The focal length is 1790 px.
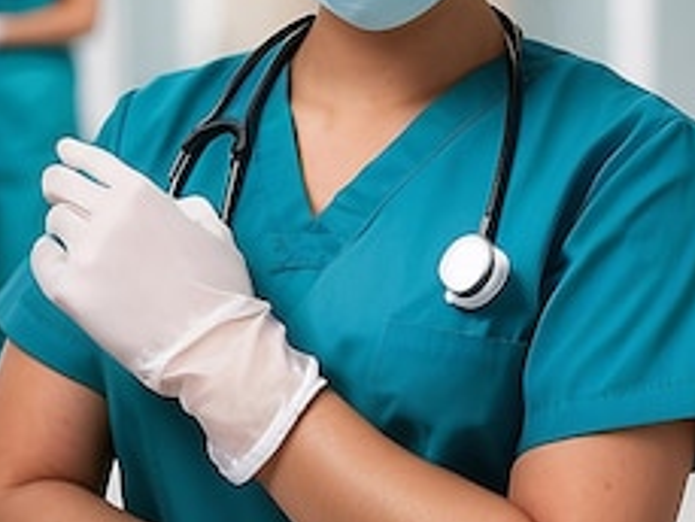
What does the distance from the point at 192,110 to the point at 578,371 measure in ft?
0.99

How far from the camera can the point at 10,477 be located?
955 mm

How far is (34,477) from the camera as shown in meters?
0.96

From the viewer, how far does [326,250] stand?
3.13 ft

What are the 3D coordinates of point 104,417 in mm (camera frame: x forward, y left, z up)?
(991, 134, -86)

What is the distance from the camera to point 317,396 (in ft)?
2.79

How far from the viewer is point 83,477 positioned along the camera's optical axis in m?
0.98

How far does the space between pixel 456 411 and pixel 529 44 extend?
244 millimetres

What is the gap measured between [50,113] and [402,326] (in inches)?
94.8

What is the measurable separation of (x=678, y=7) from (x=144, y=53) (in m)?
2.21

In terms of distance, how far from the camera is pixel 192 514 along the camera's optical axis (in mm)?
965

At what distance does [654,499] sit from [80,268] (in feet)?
0.97

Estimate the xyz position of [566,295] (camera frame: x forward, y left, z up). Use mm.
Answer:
(900, -108, -17)

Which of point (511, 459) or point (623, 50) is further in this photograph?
point (623, 50)

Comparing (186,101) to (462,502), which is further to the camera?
(186,101)

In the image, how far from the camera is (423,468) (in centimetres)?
84

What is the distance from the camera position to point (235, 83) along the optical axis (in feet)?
3.37

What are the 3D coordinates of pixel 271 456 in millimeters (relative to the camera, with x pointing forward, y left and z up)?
(845, 36, -91)

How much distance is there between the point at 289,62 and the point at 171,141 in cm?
8

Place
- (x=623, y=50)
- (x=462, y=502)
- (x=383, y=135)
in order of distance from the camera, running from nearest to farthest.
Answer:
(x=462, y=502) < (x=383, y=135) < (x=623, y=50)

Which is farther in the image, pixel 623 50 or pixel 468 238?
pixel 623 50

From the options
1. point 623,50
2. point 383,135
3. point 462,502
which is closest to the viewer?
point 462,502

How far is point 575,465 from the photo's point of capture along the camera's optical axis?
858 mm
